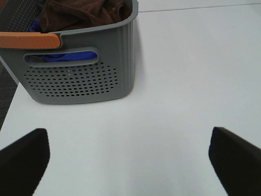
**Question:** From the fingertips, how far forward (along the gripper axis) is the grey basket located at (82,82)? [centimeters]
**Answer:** about 26.0 cm

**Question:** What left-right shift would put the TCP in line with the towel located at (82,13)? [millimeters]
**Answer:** 96 mm left

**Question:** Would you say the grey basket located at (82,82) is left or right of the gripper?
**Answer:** left

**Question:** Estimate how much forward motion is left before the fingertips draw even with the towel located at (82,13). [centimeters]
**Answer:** about 35.9 cm

